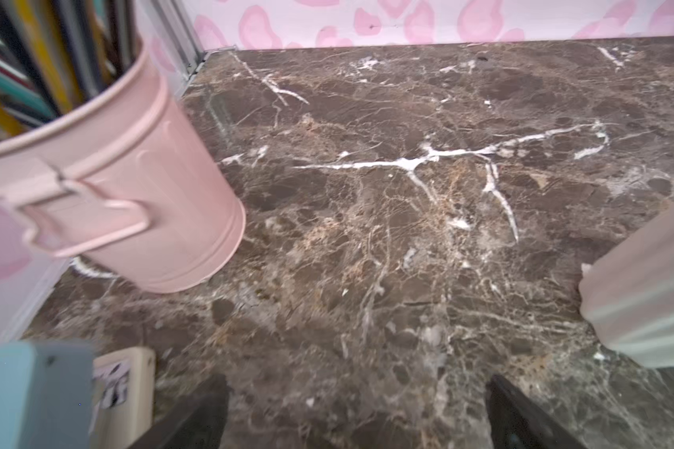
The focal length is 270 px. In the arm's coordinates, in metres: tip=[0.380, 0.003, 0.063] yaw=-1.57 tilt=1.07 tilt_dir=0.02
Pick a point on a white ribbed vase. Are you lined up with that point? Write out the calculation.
White ribbed vase: pixel (664, 279)
Spot straight below the gripper: (361, 401)
Offset right in the picture: about 0.126 m
Offset up in the picture: about 0.035 m
Picture right, in the arm's axes = (cos(yaw), sin(yaw)) = (cos(-1.57), sin(-1.57)) = (0.001, -1.000)
Picture up, in the arm's axes = (-sin(yaw), cos(yaw)) = (1.000, 0.001)
Move = offset right * picture right + offset up * picture up = 0.126 * (0.001, -1.000) + 0.035 * (1.000, 0.001) = (0.035, -0.126) m
Target = tip + move = (0.380, 0.003) + (0.035, -0.126) = (0.415, -0.123) m
Length of the move = sqrt(0.035^2 + (-0.126)^2) = 0.131 m
Lined up (within 0.02 m)? 0.131 >= 0.02, so no
